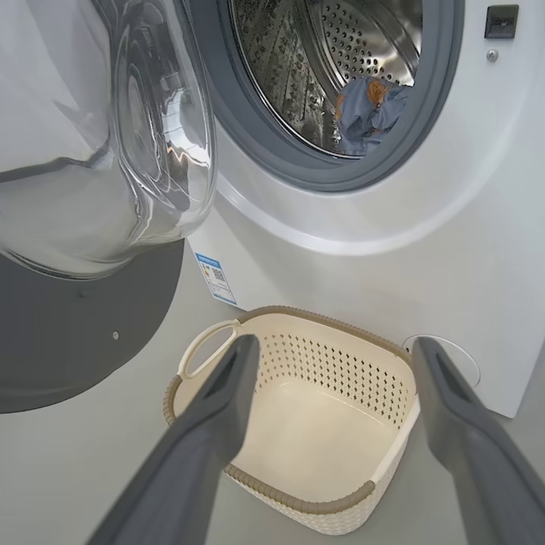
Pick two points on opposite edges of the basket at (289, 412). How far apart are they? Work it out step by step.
Physical size ~ 22.7 cm
Endpoints: (251, 493), (333, 320)
Size in the image = sqrt((333 - 251)**2 + (493 - 320)**2) = 191 px
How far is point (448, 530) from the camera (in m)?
0.417
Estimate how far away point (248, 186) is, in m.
0.523
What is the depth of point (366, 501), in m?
0.343
